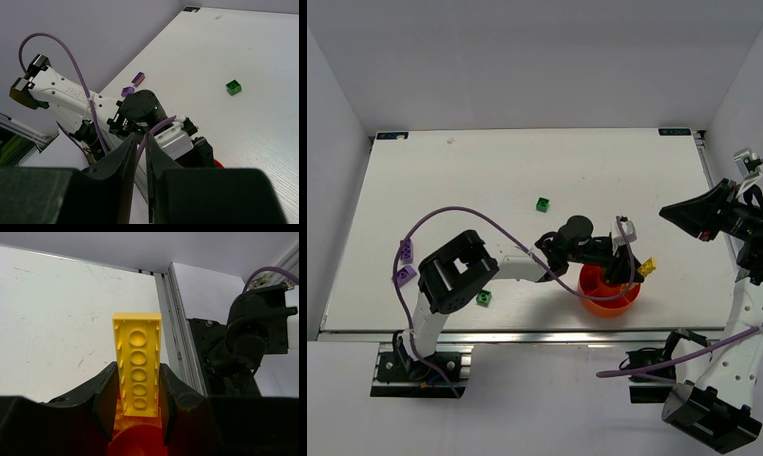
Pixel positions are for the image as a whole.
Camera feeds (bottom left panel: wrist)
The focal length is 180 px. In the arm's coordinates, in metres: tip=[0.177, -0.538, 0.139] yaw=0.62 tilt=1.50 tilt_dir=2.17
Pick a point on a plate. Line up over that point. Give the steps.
Plate: pixel (136, 367)
Going straight down, the gripper lands at: (139, 366)
Offset right in the image ≈ -0.003 m
Offset up in the image ≈ -0.005 m
Image right, in the arm's axes = (cos(yaw), sin(yaw)) = (cos(0.62), sin(0.62)) = (0.814, 0.581)
Image up, in the arm's axes = (-sin(yaw), cos(yaw)) = (-0.581, 0.814)
Move = offset right × image right + offset up × image up = -0.003 × (0.814, 0.581) + (-0.005) × (-0.581, 0.814) = (0.000, -0.006) m
Target = tip + move = (0.177, -0.538) + (0.000, -0.006) = (0.177, -0.544) m
Distance to move = √(0.000² + (-0.006)²) = 0.006 m
Lined up before the move (within 0.02 m)? 0.006 < 0.02, so yes
